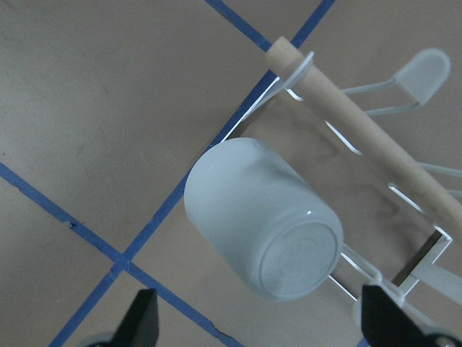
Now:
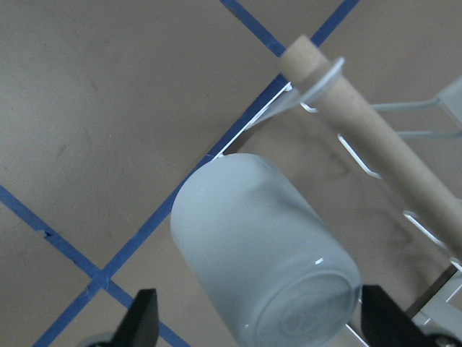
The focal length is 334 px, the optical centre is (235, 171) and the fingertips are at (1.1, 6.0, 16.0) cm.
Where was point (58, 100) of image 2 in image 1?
[75, 104]
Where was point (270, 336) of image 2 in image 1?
[272, 276]
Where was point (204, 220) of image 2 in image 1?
[214, 192]
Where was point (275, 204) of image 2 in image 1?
[270, 174]
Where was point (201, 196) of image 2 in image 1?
[210, 174]
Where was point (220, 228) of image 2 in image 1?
[227, 197]
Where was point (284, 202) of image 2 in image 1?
[277, 172]
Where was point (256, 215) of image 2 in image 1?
[255, 184]
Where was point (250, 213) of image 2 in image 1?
[250, 183]
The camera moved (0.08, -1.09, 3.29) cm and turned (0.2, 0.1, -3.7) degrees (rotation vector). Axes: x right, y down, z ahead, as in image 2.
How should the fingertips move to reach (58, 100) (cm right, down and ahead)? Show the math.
Match in image 1: (75, 104)
Lens distortion: small
Corrected for the turn = (75, 104) rotated by (-0.2, -0.1, 3.7) degrees = (79, 95)
Disparity in x = 79 - 58 = 21 px
Pixels from centre = 79 - 235 = -156 px
Depth = (focal length * move right - pixels from centre * move ahead) / disparity = (334 * 0.08 - (-156) * 3.29) / 21 = (26.72 - (-513.24)) / 21 = 539.96 / 21 = 25.7 cm
Right of the camera = (x - centre x) * depth / focal length = (58 - 235) * 25.7 / 334 = -13.6 cm
Down from the camera = (y - centre y) * depth / focal length = (100 - 171) * 25.7 / 334 = -5.5 cm
From the fingertips = (right, down, depth) - fingertips = (-13.6, -5.5, 25.7) - (1.1, 6.0, 16.0) = (-14.7, -11.5, 9.7) cm
Would the fingertips close on that exact spot? no
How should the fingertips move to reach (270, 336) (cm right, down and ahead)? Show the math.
Match in image 1: (272, 276)
Lens distortion: small
Corrected for the turn = (272, 276) rotated by (-0.2, -0.1, 3.7) degrees = (265, 279)
Disparity in y = 279 - 336 = -57 px
Pixels from centre = 279 - 171 = 108 px
Depth = (focal length * move down - pixels from centre * move ahead) / disparity = (334 * (-1.09) - 108 * 3.29) / (-57) = (-364.06 - 355.32) / (-57) = -719.38 / (-57) = 12.6 cm
Right of the camera = (x - centre x) * depth / focal length = (270 - 235) * 12.6 / 334 = 1.3 cm
Down from the camera = (y - centre y) * depth / focal length = (336 - 171) * 12.6 / 334 = 6.2 cm
From the fingertips = (right, down, depth) - fingertips = (1.3, 6.2, 12.6) - (1.1, 6.0, 16.0) = (0.2, 0.2, -3.4) cm
Would the fingertips close on that exact spot? maybe
